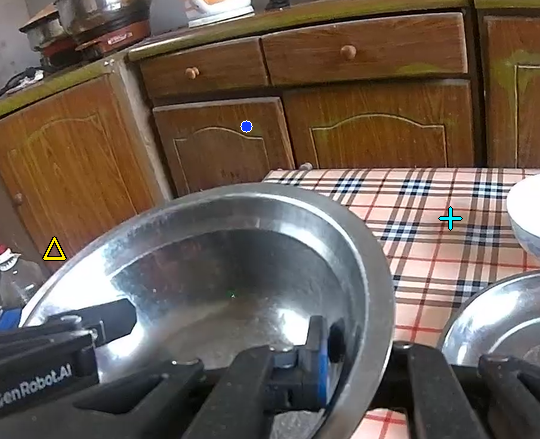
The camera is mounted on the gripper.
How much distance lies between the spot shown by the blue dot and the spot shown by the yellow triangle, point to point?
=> Approximately 65.5 cm
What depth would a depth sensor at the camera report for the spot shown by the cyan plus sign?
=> Approximately 51.5 cm
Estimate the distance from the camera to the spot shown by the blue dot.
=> Approximately 93.8 cm
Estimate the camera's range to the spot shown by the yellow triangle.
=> Approximately 114.5 cm
